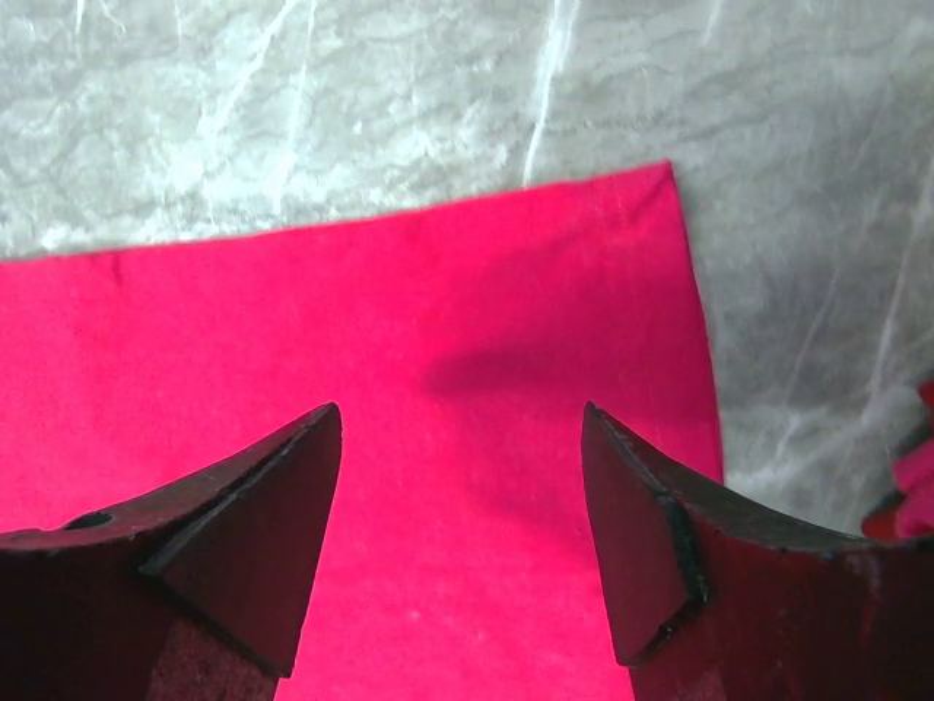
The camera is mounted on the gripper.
Straight-line range from the fingertips to the red cloth at 461,327: 1.7 in.
